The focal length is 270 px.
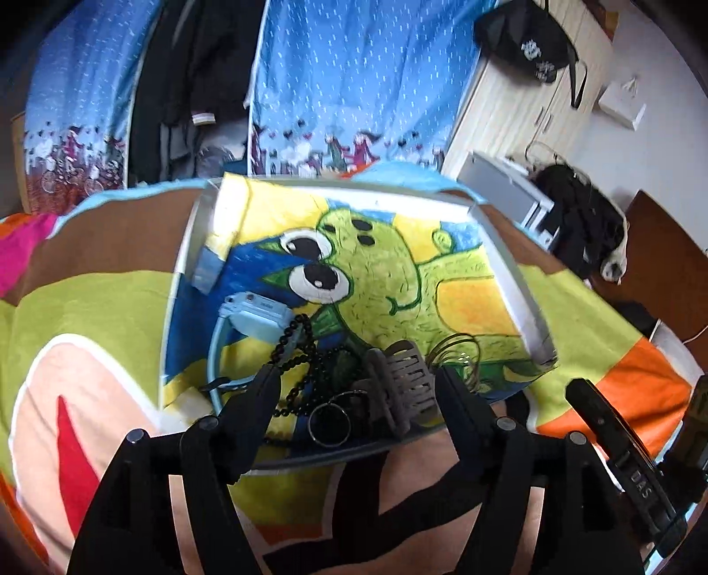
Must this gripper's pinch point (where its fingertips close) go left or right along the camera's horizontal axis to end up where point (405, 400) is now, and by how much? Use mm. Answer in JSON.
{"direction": "right", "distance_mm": 30}

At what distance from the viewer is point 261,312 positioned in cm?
16.2

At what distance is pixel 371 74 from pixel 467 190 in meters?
0.492

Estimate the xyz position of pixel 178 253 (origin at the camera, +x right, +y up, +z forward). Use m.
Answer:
(-0.159, 0.040, 0.204)

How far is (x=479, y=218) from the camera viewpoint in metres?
0.342

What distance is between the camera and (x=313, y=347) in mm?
189

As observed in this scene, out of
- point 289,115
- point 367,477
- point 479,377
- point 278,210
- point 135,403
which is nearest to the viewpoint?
point 135,403

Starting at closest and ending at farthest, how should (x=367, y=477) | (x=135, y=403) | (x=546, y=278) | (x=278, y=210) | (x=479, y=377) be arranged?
(x=135, y=403) → (x=367, y=477) → (x=479, y=377) → (x=278, y=210) → (x=546, y=278)

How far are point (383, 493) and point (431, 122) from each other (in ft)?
2.901

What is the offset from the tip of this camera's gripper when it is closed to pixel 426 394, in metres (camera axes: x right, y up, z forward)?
(0.044, -0.025, 0.027)

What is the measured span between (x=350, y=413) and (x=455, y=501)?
135 millimetres

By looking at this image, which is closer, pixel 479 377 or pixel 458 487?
pixel 458 487

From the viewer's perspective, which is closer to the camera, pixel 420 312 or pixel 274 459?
pixel 274 459

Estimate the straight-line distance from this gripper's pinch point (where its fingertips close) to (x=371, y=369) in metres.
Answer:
0.041

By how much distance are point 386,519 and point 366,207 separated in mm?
315

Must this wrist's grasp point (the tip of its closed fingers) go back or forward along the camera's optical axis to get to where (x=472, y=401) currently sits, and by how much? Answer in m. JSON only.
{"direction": "back", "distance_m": 0.045}

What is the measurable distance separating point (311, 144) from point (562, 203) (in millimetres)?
781

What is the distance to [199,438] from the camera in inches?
2.47

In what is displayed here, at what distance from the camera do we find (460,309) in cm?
27.2

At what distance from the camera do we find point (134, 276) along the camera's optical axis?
17.3 centimetres

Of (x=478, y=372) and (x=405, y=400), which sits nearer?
(x=405, y=400)

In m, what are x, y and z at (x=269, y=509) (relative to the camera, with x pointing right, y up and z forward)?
(-0.063, -0.155, 0.147)

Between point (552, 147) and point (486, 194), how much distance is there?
0.559 m

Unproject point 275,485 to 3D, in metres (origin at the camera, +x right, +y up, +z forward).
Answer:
(-0.056, -0.132, 0.153)

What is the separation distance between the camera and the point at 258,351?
0.186 meters

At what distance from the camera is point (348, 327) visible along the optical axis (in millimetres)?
222

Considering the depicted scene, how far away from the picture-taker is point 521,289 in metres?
0.293
